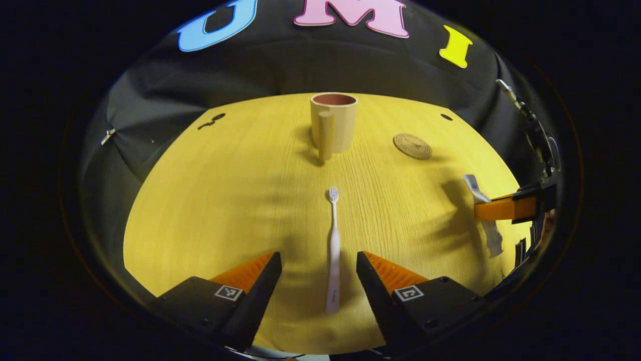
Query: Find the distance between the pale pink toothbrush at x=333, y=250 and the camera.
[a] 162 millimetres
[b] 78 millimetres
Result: a
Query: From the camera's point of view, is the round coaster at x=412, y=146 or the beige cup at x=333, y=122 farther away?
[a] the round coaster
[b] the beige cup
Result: a
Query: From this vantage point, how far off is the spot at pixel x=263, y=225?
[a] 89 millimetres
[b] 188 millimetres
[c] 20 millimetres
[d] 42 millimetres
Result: b
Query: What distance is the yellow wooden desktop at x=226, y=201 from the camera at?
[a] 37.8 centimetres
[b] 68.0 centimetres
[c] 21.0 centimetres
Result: c
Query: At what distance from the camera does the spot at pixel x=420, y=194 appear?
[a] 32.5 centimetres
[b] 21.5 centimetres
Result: b
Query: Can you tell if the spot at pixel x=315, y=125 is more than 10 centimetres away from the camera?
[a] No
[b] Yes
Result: b
